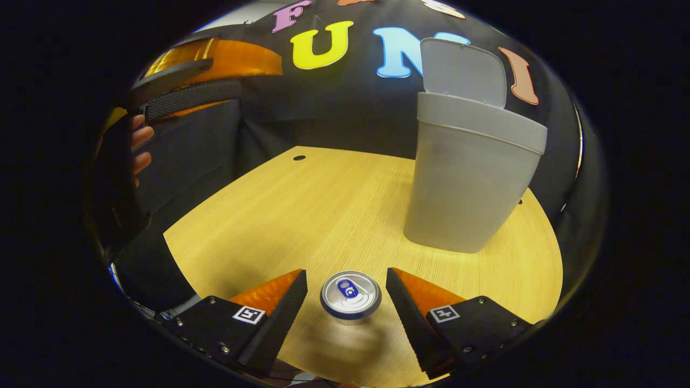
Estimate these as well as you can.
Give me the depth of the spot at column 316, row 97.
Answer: Somewhere near 22.7in.
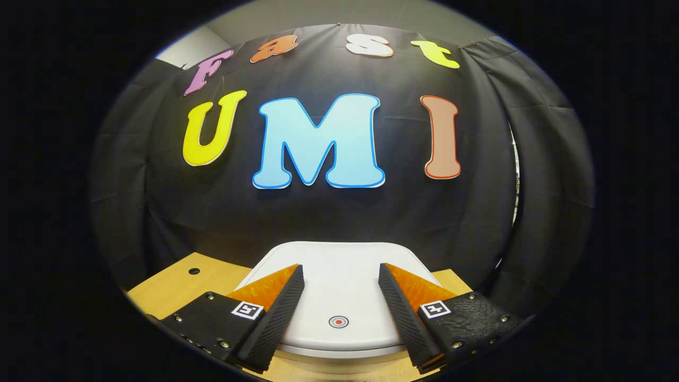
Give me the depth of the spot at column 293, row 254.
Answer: Somewhere near 8.3in.
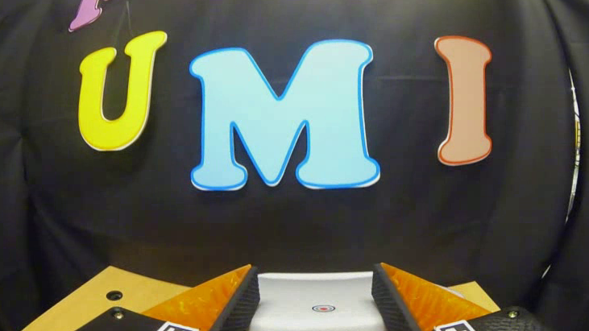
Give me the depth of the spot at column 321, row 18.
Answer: Somewhere near 16.2in.
